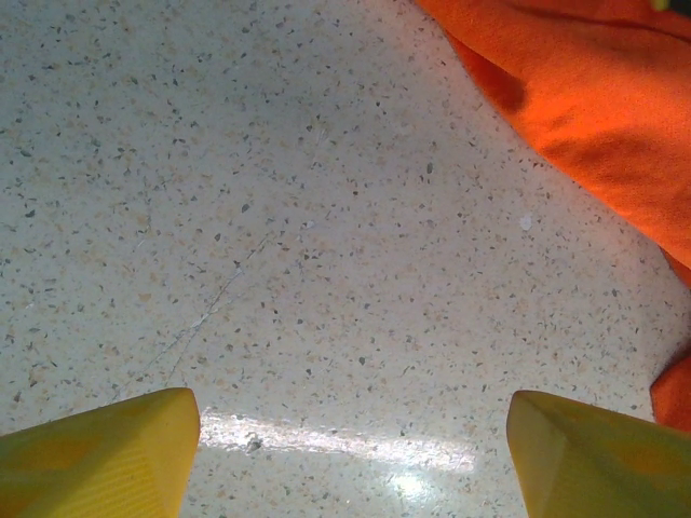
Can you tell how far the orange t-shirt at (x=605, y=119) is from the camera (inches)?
Roughly 8.1 in from the viewpoint.

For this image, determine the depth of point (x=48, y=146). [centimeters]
Maybe 18.1 cm.

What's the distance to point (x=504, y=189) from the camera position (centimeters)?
Around 22.5 cm.

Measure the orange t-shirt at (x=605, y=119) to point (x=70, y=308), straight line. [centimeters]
Roughly 26.8 cm.

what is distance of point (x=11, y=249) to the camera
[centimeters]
It's 18.1 cm away.

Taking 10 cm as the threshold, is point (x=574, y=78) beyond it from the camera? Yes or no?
Yes.

